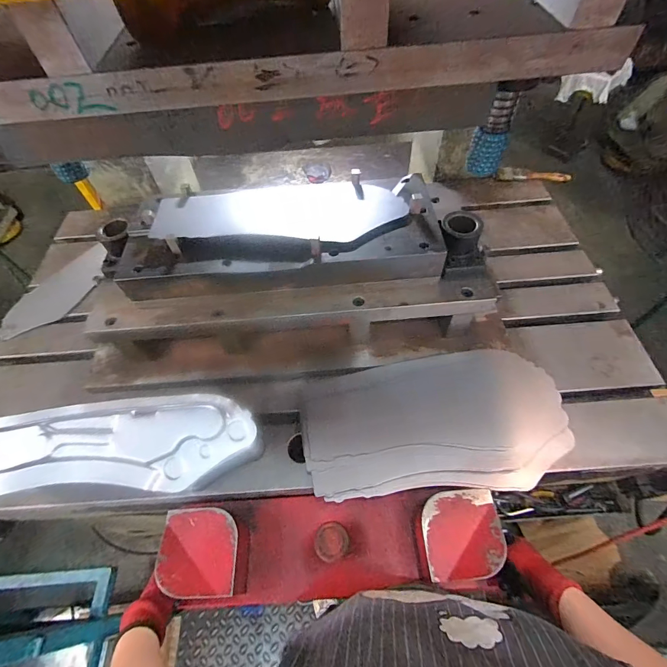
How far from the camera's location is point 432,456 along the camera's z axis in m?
0.61

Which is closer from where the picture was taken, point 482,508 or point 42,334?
point 482,508

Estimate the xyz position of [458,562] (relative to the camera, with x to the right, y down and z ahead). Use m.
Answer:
(0.183, 0.335, 0.516)

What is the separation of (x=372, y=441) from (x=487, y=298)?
32.2 centimetres

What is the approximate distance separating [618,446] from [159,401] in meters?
0.80

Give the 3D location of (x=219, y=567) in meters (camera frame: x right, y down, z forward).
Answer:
(-0.174, 0.356, 0.535)

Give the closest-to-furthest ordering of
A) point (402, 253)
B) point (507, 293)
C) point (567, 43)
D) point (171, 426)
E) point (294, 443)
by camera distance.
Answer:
1. point (567, 43)
2. point (171, 426)
3. point (402, 253)
4. point (294, 443)
5. point (507, 293)

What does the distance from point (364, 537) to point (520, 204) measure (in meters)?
0.93

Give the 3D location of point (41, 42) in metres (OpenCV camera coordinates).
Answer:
(-0.240, -0.239, 0.288)

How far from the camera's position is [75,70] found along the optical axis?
0.30 m

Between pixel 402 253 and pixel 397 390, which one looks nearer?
pixel 402 253

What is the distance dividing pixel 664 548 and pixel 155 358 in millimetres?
2016

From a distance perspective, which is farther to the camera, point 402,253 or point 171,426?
point 402,253

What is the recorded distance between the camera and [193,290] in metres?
0.63

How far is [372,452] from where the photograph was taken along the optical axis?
605mm

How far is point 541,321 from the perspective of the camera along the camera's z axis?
79.9cm

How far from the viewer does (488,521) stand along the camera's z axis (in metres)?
0.54

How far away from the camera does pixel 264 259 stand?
0.59 metres

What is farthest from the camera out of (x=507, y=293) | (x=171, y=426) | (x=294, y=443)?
(x=507, y=293)

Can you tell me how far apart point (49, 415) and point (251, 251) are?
383 millimetres

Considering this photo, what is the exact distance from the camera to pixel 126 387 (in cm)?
72.8

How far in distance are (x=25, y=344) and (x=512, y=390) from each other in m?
1.11

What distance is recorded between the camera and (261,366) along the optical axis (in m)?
0.72
